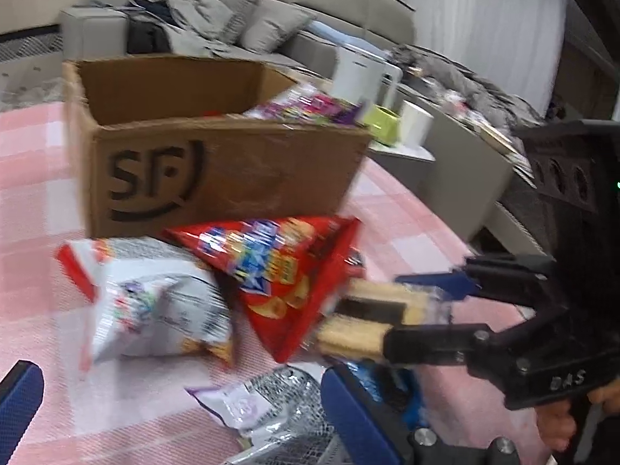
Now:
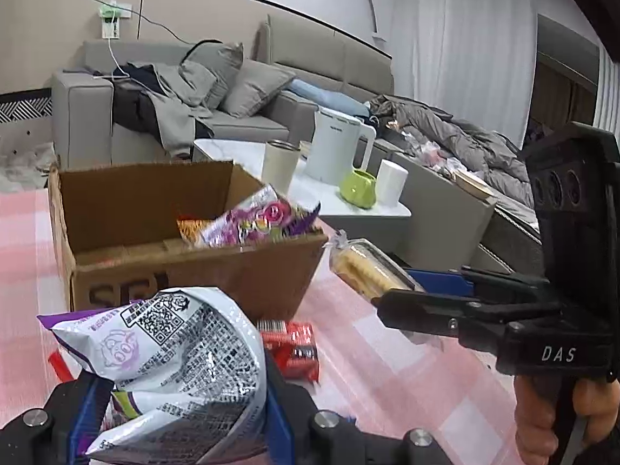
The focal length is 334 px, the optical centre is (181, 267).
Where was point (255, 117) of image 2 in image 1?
[274, 54]
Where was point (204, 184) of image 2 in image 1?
[232, 80]
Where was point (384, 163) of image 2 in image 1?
[408, 104]
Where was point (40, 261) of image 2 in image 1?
[51, 165]
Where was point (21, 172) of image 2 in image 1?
[30, 107]
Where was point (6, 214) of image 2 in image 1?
[14, 126]
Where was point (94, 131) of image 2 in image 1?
hidden
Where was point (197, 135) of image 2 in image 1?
hidden
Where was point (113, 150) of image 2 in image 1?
hidden
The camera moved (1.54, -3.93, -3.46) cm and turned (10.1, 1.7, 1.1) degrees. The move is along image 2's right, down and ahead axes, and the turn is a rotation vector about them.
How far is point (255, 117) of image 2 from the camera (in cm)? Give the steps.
Same point in image 1: (274, 54)
Lens distortion: too large to triangulate
Depth by eye ≈ 175.6 cm
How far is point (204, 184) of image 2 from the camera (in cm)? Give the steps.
Same point in image 1: (232, 80)
Lens distortion: too large to triangulate
Depth by eye ≈ 35.9 cm
